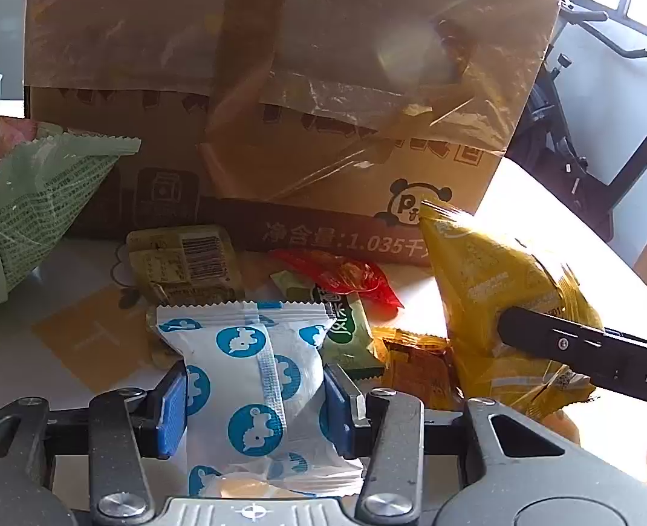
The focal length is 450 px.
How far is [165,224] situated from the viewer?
250 millimetres

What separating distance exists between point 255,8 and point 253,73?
0.03m

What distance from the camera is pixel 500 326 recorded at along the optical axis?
0.671 ft

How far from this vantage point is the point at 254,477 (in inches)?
4.93

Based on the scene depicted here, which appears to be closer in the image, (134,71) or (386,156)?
(134,71)

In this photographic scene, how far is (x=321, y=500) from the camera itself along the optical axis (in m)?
0.06

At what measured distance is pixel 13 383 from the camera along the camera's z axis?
15.6cm

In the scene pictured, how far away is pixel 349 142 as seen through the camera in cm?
23.9

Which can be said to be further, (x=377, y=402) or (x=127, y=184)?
(x=127, y=184)

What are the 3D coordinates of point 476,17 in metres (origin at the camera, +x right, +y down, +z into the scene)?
(0.089, -0.133, 0.213)

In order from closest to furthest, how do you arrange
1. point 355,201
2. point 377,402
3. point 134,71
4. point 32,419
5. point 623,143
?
point 32,419
point 377,402
point 134,71
point 355,201
point 623,143

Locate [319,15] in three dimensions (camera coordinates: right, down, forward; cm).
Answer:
(0.2, -12.0, 19.7)

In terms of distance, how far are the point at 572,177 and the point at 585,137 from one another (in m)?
0.40

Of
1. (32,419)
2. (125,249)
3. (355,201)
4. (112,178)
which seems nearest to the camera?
(32,419)

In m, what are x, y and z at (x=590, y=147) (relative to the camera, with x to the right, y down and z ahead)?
(1.058, -0.438, 1.503)

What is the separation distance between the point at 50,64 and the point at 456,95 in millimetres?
220

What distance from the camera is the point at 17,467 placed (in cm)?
5.8

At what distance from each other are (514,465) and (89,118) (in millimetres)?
229

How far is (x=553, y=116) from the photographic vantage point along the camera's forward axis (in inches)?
55.97

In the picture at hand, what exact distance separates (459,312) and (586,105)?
174.3 centimetres

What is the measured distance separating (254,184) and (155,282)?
0.08 m

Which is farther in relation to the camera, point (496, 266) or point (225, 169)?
point (225, 169)

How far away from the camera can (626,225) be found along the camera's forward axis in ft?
4.17
